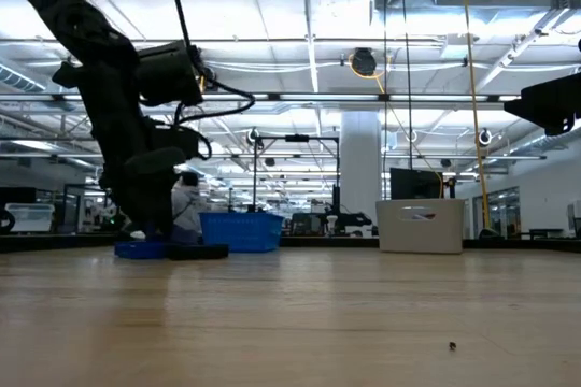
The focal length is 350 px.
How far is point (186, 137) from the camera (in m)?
0.451
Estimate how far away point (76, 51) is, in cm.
39.4
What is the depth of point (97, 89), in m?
0.391
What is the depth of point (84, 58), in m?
0.411
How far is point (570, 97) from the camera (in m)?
0.364
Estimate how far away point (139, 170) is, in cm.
34.9
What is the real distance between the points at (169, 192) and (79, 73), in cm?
16.3
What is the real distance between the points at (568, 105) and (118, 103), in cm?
48.9
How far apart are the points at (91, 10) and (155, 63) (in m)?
0.088
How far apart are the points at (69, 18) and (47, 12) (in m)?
0.027
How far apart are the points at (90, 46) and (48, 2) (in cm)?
6.6
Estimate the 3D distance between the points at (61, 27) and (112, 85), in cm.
7.6
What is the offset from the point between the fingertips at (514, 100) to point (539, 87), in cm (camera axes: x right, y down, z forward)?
1.0, -0.6, -3.1
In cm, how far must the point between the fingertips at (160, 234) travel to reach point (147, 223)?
3.8
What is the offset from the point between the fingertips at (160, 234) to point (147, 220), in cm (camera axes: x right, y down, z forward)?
-2.8, -1.6, 2.3
